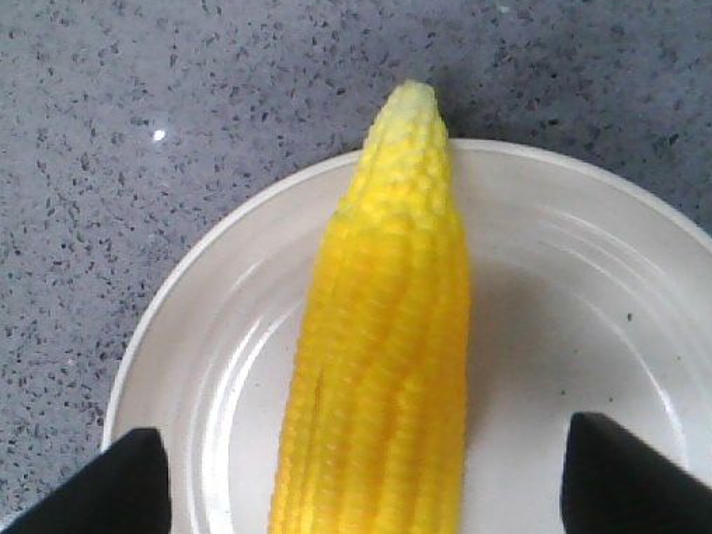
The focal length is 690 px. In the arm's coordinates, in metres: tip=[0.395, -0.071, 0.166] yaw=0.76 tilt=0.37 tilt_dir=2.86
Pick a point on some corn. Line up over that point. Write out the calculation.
Corn: pixel (363, 520)
Where the gripper would land: (393, 415)
Error right in the image ≈ -0.006 m
Error up in the image ≈ -0.024 m
Image right, in the arm's axes = (cos(yaw), sin(yaw)) = (cos(0.76), sin(0.76)) = (0.725, 0.689)
Image up, in the arm's axes = (-sin(yaw), cos(yaw)) = (-0.689, 0.725)
Move = error right * image right + error up * image up = -0.006 * (0.725, 0.689) + (-0.024) * (-0.689, 0.725) = (0.012, -0.022) m
Target = tip + move = (0.395, -0.071) + (0.012, -0.022) = (0.407, -0.093) m
Distance to move = sqrt(0.012^2 + (-0.022)^2) = 0.025 m
Lined up before moving (within 0.02 m)? 0.025 >= 0.02, so no
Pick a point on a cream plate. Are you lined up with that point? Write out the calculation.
Cream plate: pixel (613, 310)
Where the gripper would land: (393, 415)
Error right in the image ≈ 0.055 m
Error up in the image ≈ 0.022 m
Image right, in the arm's axes = (cos(yaw), sin(yaw)) = (cos(0.76), sin(0.76)) = (0.725, 0.689)
Image up, in the arm's axes = (-sin(yaw), cos(yaw)) = (-0.689, 0.725)
Move = error right * image right + error up * image up = 0.055 * (0.725, 0.689) + 0.022 * (-0.689, 0.725) = (0.025, 0.054) m
Target = tip + move = (0.395, -0.071) + (0.025, 0.054) = (0.420, -0.017) m
Distance to move = sqrt(0.025^2 + 0.054^2) = 0.060 m
Lined up (within 0.02 m)? 0.060 >= 0.02, so no
